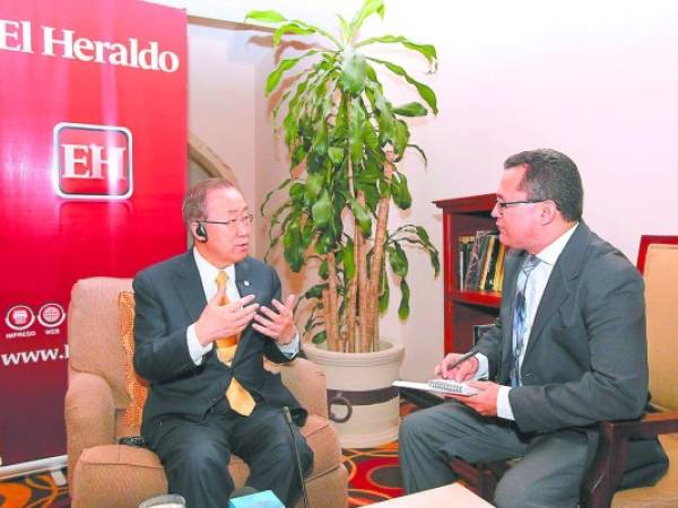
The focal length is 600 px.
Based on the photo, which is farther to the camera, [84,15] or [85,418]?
[84,15]

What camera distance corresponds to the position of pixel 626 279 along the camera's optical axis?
5.14 ft

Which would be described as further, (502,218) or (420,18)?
(420,18)

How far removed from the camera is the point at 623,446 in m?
1.49

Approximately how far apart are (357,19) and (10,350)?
7.29ft

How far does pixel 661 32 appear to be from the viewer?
2242mm

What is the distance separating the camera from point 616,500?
1507mm

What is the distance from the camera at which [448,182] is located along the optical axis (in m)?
3.39

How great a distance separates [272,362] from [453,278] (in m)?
1.04

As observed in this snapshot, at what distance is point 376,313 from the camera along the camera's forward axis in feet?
10.5

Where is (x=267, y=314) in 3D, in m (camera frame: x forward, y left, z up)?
(1.88, 0.22, -0.19)

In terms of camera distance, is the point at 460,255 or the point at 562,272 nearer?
the point at 562,272

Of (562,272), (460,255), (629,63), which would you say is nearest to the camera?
(562,272)

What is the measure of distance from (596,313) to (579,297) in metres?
0.08

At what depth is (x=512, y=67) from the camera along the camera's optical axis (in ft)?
9.64

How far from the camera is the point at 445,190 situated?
341 centimetres

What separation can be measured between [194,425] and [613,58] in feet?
6.95

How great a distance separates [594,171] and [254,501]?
1.95 metres

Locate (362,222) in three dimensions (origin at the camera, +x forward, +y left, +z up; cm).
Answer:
(287, -11, 15)

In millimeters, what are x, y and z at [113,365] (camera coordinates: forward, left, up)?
(2189, 816, -403)

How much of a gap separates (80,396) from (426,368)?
7.18 ft

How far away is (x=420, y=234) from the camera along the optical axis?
316 cm

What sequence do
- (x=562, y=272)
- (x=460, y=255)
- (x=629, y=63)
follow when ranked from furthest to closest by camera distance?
1. (x=460, y=255)
2. (x=629, y=63)
3. (x=562, y=272)
